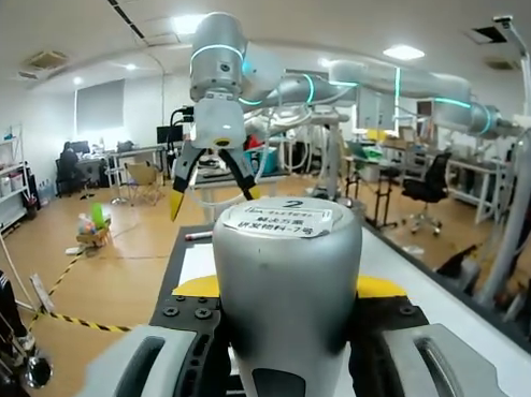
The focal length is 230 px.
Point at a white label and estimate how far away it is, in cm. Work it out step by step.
Position in the image: (291, 221)
Edges: (232, 218), (332, 218)
Apparent size = 332 - 232 = 100 px
Real size ~ 3.4 cm
Depth = focal length * real size / apparent size = 230 * 3.4 / 100 = 7.8 cm
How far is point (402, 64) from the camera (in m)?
4.170
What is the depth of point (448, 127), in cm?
59.6
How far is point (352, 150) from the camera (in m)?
2.721
